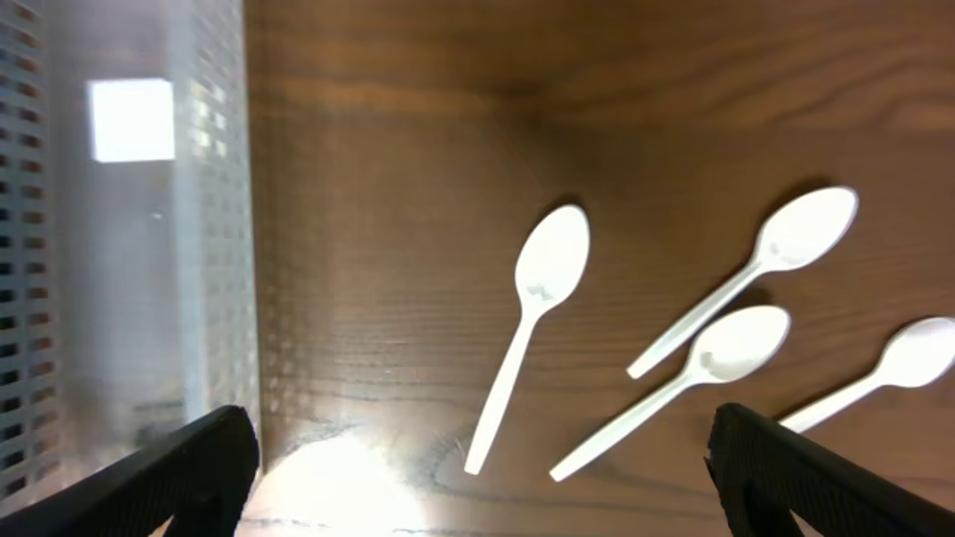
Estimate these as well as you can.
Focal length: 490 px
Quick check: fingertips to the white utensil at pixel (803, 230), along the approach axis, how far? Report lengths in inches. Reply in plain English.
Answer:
Along the gripper's pointing direction, the white utensil at pixel (803, 230) lies ahead of the fingertips by 8.3 inches.
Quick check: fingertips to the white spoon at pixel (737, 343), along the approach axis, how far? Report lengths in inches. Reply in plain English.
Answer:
Along the gripper's pointing direction, the white spoon at pixel (737, 343) lies ahead of the fingertips by 7.1 inches.
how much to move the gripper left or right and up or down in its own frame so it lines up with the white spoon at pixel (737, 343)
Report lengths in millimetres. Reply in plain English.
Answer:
To line the gripper up with the white spoon at pixel (737, 343) in its own frame, it should move 162 millimetres right and 96 millimetres down.
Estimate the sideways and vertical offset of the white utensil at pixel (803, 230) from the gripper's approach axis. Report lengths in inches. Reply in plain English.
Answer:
The alignment correction needed for the white utensil at pixel (803, 230) in the gripper frame is 8.0 inches right and 1.3 inches down.
